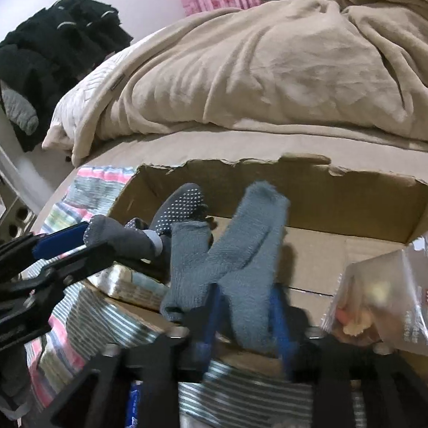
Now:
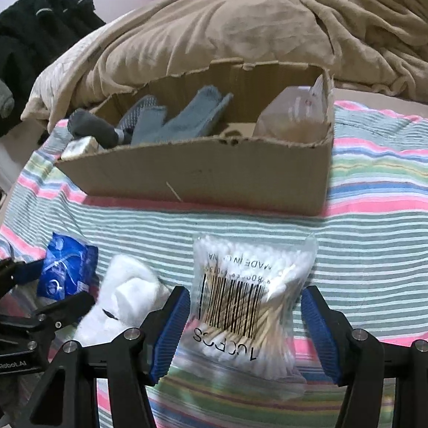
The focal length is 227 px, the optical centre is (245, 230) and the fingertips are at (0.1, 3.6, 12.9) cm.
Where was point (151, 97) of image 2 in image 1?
[193, 186]
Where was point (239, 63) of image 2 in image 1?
[322, 162]
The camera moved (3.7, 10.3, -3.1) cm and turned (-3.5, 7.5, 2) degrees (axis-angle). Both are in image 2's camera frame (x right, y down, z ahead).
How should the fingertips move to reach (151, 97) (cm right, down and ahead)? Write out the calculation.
Same point in image 1: (193, 186)
Lens distortion: too large to triangulate
Depth by eye ≈ 20.7 cm
Right of the camera ≈ -10.6 cm
Down from the camera ≈ -15.0 cm
Offset = (right, down, depth) - fingertips = (-10.6, -15.0, 20.7) - (0.1, 3.6, 12.9) = (-10.7, -18.6, 7.8) cm
Between the fingers? no
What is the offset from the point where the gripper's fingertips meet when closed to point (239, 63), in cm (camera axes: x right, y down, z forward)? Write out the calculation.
Same point in image 1: (322, 162)
Lens distortion: too large to triangulate
Depth by eye ≈ 17.2 cm
Right of the camera ≈ -0.6 cm
Down from the camera ≈ -15.7 cm
Offset = (right, down, depth) - fingertips = (-0.6, -15.7, 17.2) - (0.1, 3.6, 12.9) = (-0.7, -19.3, 4.3) cm
Between the fingers? no
